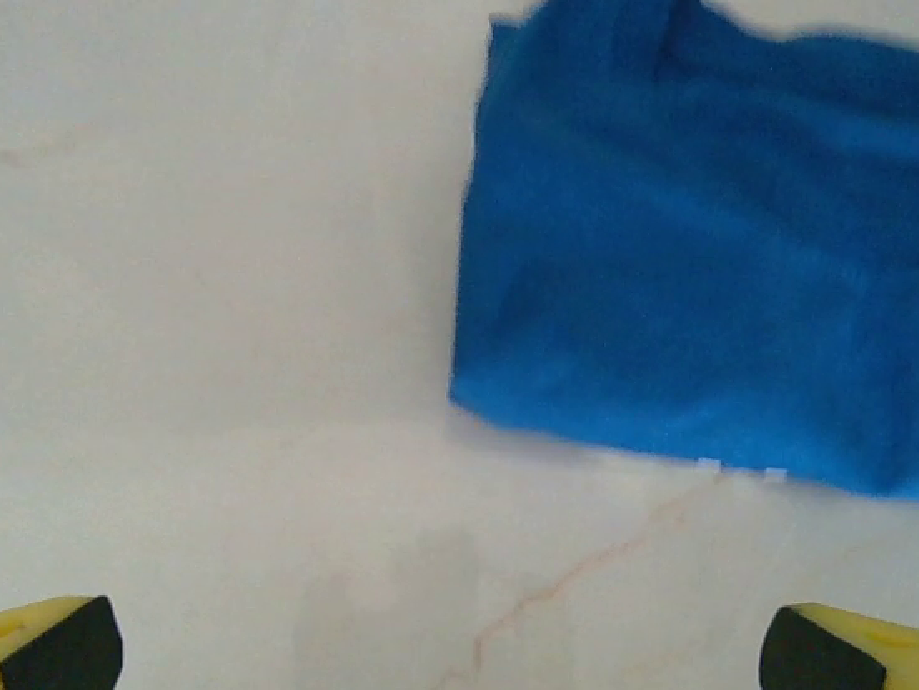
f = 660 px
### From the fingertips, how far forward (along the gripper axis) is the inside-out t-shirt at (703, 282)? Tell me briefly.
Estimated 11.5 cm.

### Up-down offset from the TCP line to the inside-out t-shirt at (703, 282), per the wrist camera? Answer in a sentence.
The inside-out t-shirt at (703, 282) is 1.8 cm up.

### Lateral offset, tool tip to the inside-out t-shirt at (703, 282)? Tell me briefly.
Best guess: 7.6 cm to the right.

